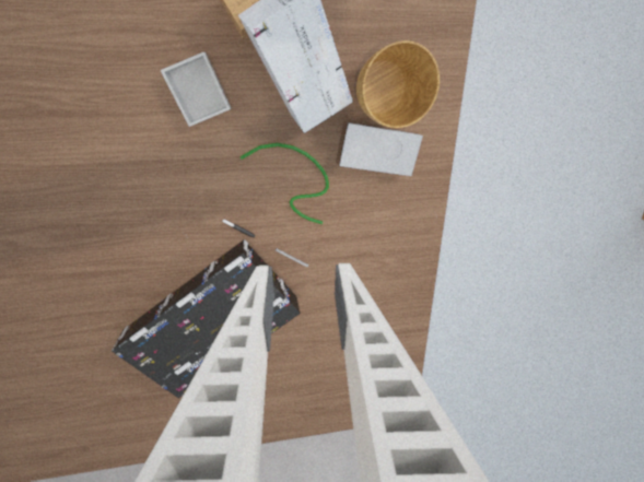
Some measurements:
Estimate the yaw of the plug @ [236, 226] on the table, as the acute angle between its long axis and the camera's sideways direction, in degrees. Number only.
35

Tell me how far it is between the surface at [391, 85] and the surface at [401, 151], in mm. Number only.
89

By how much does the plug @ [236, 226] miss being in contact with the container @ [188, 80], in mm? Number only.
138

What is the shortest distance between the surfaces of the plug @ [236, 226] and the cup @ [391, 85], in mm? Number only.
235

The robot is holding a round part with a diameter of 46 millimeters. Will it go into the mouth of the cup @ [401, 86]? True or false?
True.

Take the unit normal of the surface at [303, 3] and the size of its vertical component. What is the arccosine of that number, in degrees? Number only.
28

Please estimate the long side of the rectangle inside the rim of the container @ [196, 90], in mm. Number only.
63

